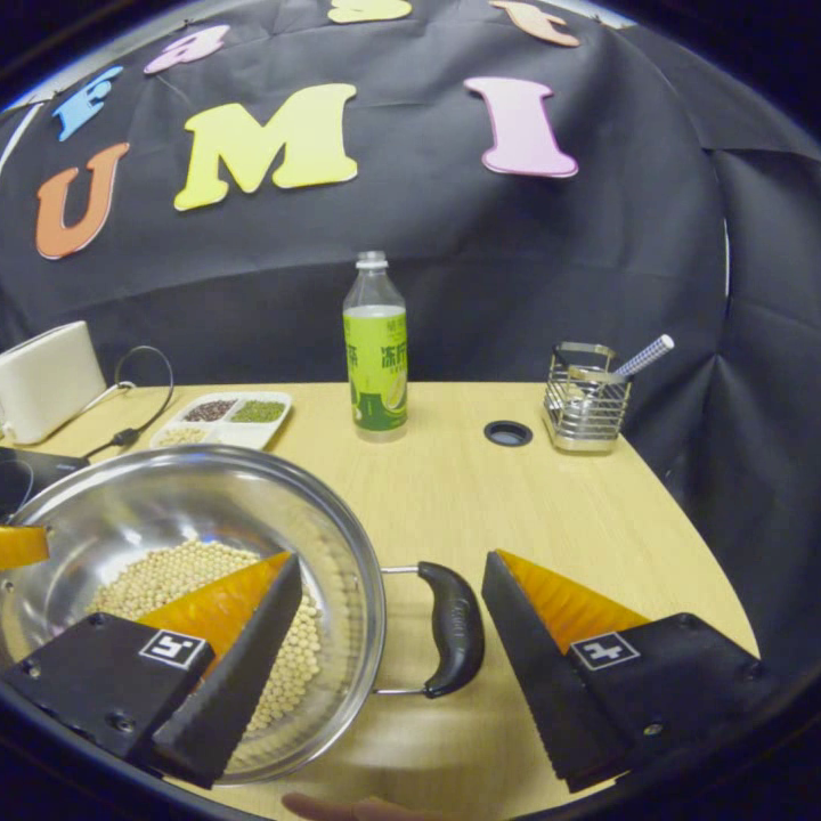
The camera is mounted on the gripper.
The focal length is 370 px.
Q: what is distance of the pot to the camera
A: ~24.5cm
Q: width of the bottle?
A: ~5.8cm
Q: Tell me how far into the scene the bottle sits, measured from the camera.
A: ~33.2cm
